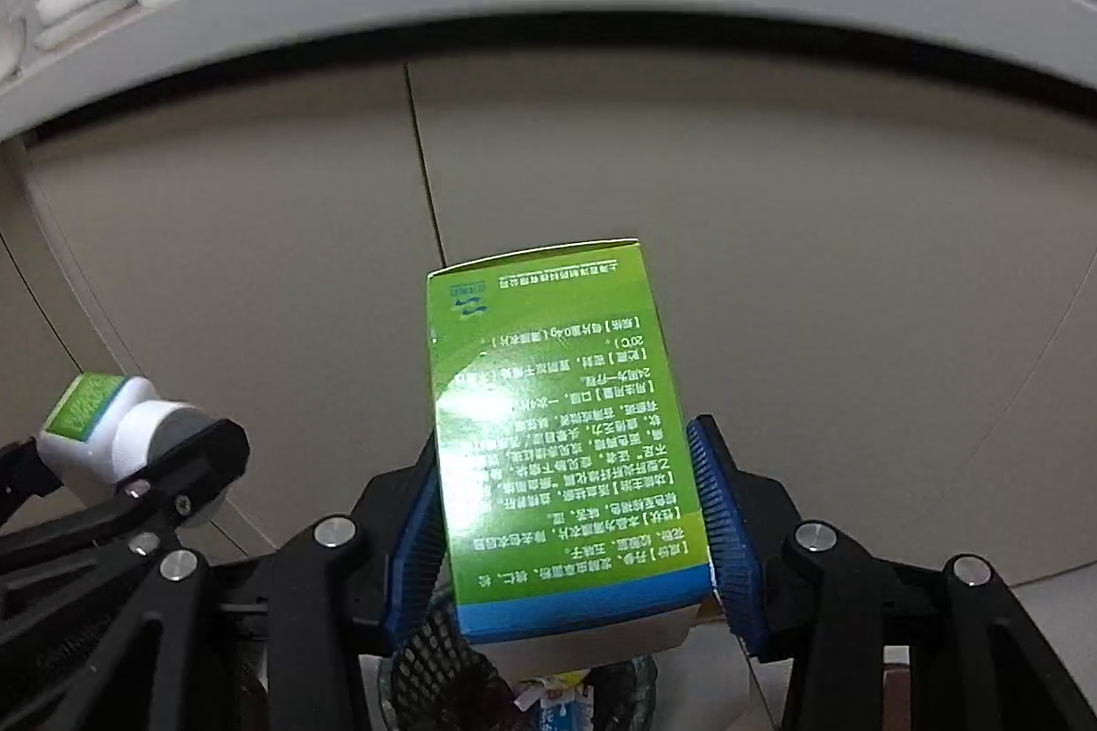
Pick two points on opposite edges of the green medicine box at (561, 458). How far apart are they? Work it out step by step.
Physical size: about 4.3 cm
Opposite edges: (441, 478), (684, 439)
Size in the image = sqrt((684 - 441)^2 + (478 - 439)^2) = 246 px
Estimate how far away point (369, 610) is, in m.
0.062
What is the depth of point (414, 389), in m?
0.365
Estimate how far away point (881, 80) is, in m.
0.191
